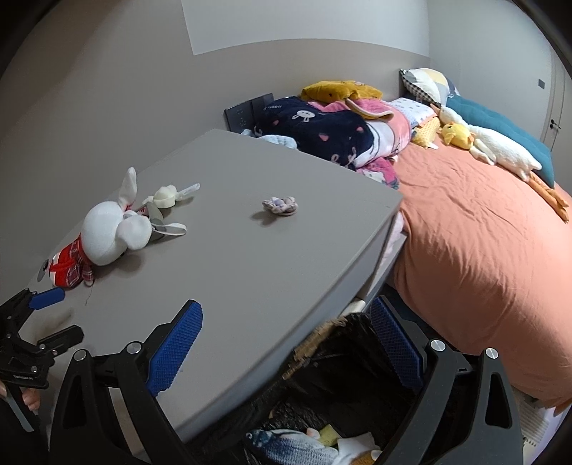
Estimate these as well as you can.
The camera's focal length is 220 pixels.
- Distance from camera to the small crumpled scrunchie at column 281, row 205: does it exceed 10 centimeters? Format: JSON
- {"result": true}
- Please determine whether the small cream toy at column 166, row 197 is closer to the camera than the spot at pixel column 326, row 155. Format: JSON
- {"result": true}
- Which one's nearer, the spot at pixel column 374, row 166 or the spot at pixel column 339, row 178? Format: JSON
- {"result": "spot at pixel column 339, row 178"}
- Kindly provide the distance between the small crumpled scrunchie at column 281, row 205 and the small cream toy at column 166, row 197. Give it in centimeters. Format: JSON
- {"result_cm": 17.3}
